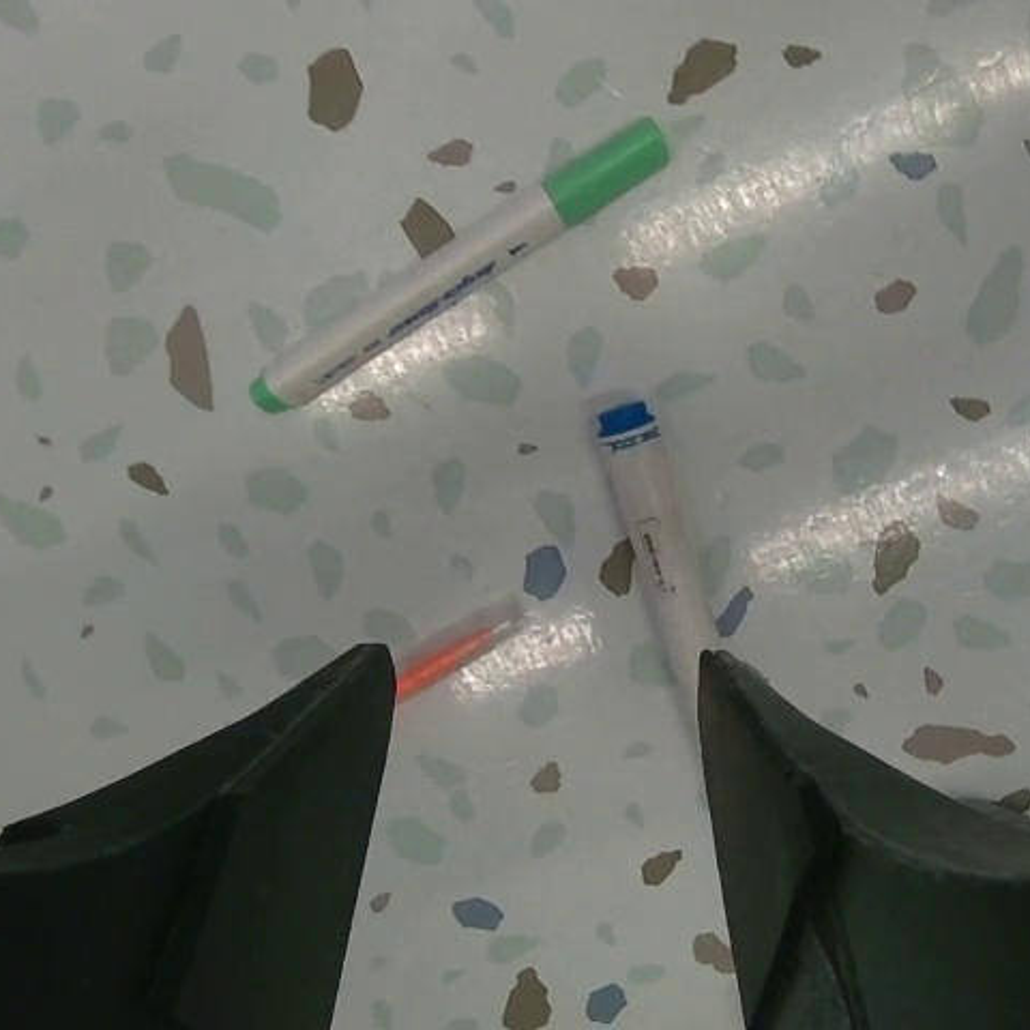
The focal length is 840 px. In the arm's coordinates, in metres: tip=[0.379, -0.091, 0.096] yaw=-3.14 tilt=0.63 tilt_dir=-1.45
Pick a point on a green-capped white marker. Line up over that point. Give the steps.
Green-capped white marker: pixel (458, 262)
Spot straight below the gripper: (581, 544)
Offset right in the picture: about -0.031 m
Offset up in the picture: about 0.074 m
Picture right, in the arm's axes = (cos(yaw), sin(yaw)) = (cos(-3.14), sin(-3.14)) = (-1.000, -0.002)
Picture up, in the arm's axes = (-sin(yaw), cos(yaw)) = (0.002, -1.000)
Move = offset right * picture right + offset up * picture up = -0.031 * (-1.000, -0.002) + 0.074 * (0.002, -1.000) = (0.031, -0.074) m
New position = tip + move = (0.379, -0.091) + (0.031, -0.074) = (0.410, -0.165) m
Distance to move = sqrt(0.031^2 + (-0.074)^2) = 0.080 m
Lined up before moving (within 0.02 m)? 0.080 >= 0.02, so no
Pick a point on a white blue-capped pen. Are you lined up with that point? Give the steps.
White blue-capped pen: pixel (651, 526)
Spot straight below the gripper: (581, 544)
Offset right in the picture: about 0.019 m
Offset up in the picture: about 0.009 m
Picture right, in the arm's axes = (cos(yaw), sin(yaw)) = (cos(-3.14), sin(-3.14)) = (-1.000, -0.002)
Picture up, in the arm's axes = (-sin(yaw), cos(yaw)) = (0.002, -1.000)
Move = offset right * picture right + offset up * picture up = 0.019 * (-1.000, -0.002) + 0.009 * (0.002, -1.000) = (-0.019, -0.009) m
New position = tip + move = (0.379, -0.091) + (-0.019, -0.009) = (0.360, -0.100) m
Distance to move = sqrt((-0.019)^2 + (-0.009)^2) = 0.021 m
Lined up (within 0.02 m)? 0.021 >= 0.02, so no
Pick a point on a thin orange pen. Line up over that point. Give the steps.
Thin orange pen: pixel (453, 649)
Spot straight below the gripper: (581, 544)
Offset right in the picture: about -0.036 m
Offset up in the picture: about -0.031 m
Picture right, in the arm's axes = (cos(yaw), sin(yaw)) = (cos(-3.14), sin(-3.14)) = (-1.000, -0.002)
Picture up, in the arm's axes = (-sin(yaw), cos(yaw)) = (0.002, -1.000)
Move = offset right * picture right + offset up * picture up = -0.036 * (-1.000, -0.002) + (-0.031) * (0.002, -1.000) = (0.036, 0.031) m
New position = tip + move = (0.379, -0.091) + (0.036, 0.031) = (0.415, -0.060) m
Distance to move = sqrt(0.036^2 + 0.031^2) = 0.048 m
Lined up before moving (within 0.02 m)? 0.048 >= 0.02, so no
